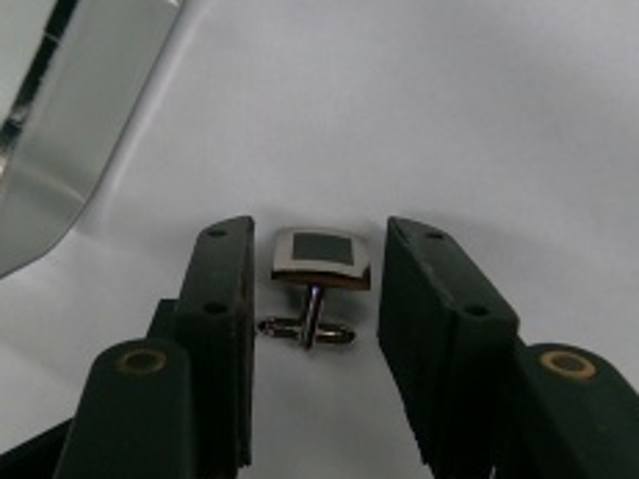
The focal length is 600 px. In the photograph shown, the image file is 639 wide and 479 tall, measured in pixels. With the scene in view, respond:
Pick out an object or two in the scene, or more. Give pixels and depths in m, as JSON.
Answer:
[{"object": "small silver cufflink", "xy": [319, 258], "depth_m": 0.093}]

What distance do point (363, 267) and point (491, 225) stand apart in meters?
0.03

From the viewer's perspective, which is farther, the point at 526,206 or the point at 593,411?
the point at 526,206

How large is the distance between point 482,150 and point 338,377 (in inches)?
1.96

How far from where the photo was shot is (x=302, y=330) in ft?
0.32

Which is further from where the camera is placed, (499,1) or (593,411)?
(499,1)

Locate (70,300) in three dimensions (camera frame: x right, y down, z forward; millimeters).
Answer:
(-48, 12, 111)

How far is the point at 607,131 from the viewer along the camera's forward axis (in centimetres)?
11.1

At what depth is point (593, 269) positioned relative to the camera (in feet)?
0.38

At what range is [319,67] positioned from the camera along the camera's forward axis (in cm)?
10.6

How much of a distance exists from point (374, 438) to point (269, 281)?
0.04 meters

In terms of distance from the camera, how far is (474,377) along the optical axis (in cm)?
7.5

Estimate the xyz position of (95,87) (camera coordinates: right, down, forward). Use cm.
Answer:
(-3.3, -2.2, 8.6)

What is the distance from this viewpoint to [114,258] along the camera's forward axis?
11.0 centimetres

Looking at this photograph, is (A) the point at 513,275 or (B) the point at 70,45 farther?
(A) the point at 513,275

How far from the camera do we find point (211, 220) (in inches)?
4.33

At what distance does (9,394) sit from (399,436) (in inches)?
3.05

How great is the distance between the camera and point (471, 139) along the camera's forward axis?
0.11 metres
